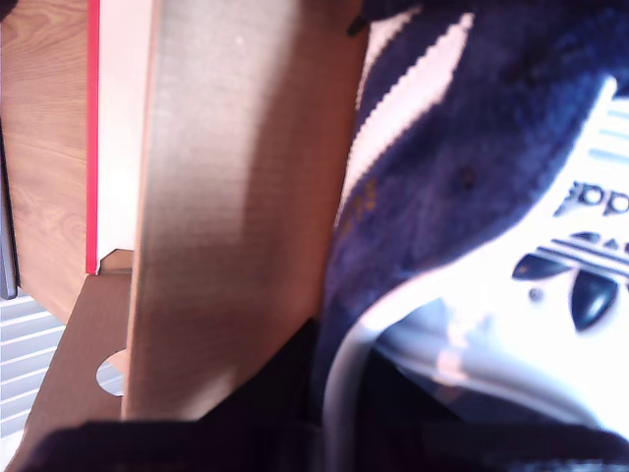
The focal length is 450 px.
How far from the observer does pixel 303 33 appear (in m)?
0.108

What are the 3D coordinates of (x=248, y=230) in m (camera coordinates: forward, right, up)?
(0.117, -0.019, 0.001)

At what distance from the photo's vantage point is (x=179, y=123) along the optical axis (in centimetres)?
9.6

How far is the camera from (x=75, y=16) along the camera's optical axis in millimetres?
361

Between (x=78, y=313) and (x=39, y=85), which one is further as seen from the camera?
(x=39, y=85)

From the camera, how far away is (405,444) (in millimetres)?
63

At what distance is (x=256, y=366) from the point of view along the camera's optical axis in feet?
0.454

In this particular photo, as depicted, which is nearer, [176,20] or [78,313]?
[176,20]

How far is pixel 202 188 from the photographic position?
104mm

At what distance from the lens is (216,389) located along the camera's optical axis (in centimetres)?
13.1

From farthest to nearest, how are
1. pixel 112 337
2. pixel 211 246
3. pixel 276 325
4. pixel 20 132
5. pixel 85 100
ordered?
pixel 20 132 → pixel 85 100 → pixel 112 337 → pixel 276 325 → pixel 211 246

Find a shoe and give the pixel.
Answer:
(473, 178)

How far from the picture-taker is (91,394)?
0.208 meters

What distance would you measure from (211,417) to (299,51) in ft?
0.273

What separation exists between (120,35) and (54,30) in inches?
7.44

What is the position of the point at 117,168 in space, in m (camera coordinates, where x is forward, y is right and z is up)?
(0.282, -0.127, 0.042)

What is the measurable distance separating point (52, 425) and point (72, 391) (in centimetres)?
2.2

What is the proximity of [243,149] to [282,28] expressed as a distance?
0.029 meters
